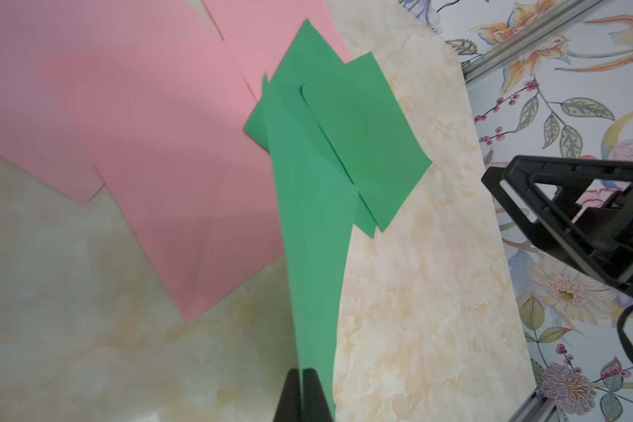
Does the pink paper @ x=159, y=107 have a width above 2.5 in? Return a boolean.

true

Camera stays still; the pink paper @ x=159, y=107 moves. Right or left to be horizontally centred?

right

